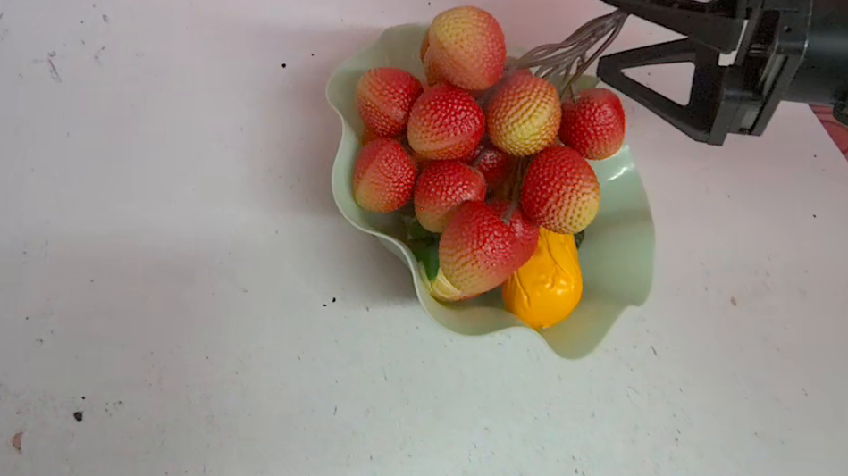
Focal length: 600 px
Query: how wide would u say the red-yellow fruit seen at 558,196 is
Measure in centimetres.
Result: 4.0
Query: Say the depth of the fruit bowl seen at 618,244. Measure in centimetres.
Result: 38.1
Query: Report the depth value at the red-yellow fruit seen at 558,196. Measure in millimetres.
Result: 301
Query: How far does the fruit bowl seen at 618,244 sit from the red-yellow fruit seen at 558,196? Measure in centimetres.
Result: 10.4
